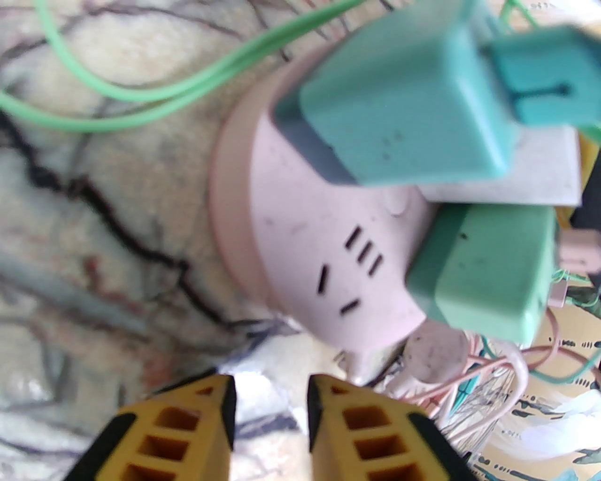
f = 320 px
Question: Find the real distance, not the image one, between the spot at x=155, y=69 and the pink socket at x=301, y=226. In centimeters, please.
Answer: about 6.2 centimeters

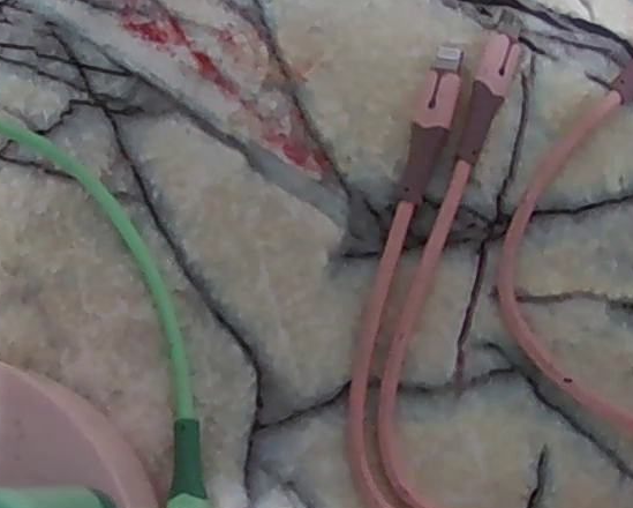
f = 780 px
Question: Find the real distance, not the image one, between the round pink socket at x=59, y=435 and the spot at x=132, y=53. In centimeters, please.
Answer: about 10.2 centimeters

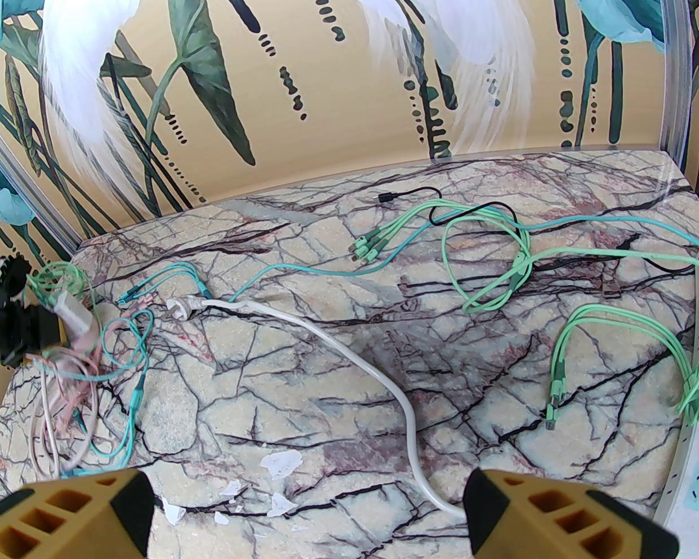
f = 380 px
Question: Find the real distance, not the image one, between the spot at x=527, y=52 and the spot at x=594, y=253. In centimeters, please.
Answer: about 25.6 centimeters

